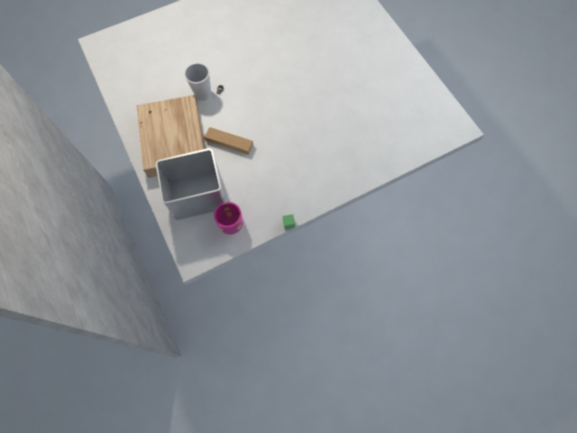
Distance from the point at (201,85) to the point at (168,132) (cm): 16
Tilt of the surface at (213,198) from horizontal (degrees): 90
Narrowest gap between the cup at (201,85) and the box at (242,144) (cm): 10
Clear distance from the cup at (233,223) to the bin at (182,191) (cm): 1
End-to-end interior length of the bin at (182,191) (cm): 14
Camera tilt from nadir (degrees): 21
